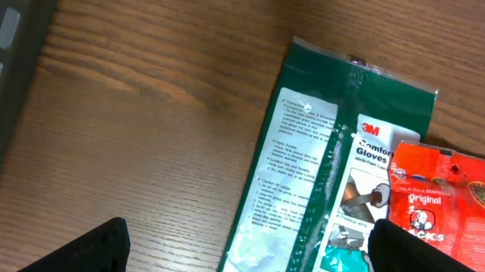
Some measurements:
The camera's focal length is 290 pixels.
### If a vertical line swept across the image from right to left, which would it hit last: the red snack packet at (x=454, y=189) or the green pack?
the green pack

### Sliding the green pack straight sideways in the image until it meets the red snack packet at (x=454, y=189), which direction would it travel: left or right?
right

### If you slide a card upward over the picture from the bottom, which of the red snack packet at (x=454, y=189) or the green pack disappears later?
the green pack

